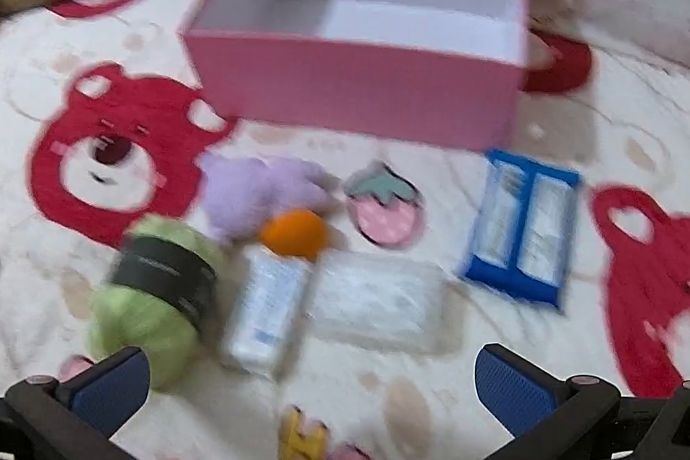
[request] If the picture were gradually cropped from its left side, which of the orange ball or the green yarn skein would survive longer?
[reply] the orange ball
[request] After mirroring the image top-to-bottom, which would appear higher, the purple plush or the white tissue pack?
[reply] the white tissue pack
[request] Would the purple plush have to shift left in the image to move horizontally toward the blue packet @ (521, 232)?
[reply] no
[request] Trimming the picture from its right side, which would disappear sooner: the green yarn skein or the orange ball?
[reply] the orange ball
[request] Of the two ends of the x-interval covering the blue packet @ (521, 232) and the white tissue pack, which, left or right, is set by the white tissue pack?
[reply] left
